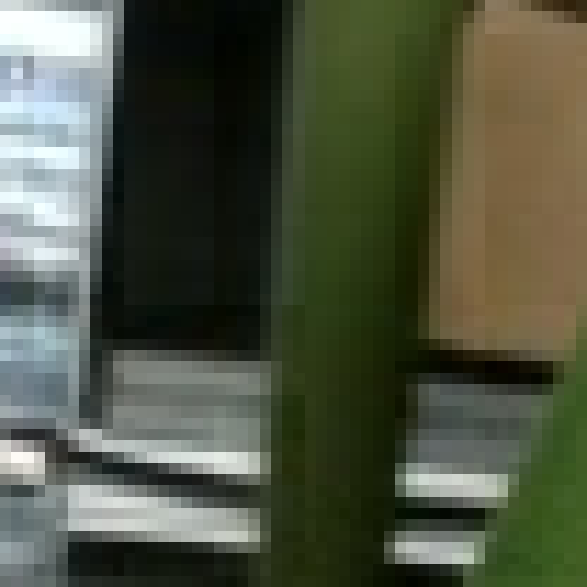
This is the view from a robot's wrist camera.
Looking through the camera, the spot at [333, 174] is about 0.062 m away.
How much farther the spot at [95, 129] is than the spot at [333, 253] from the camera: 0.413 m.
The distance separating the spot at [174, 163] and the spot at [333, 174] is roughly 1.401 m.
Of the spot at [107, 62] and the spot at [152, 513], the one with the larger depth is the spot at [152, 513].
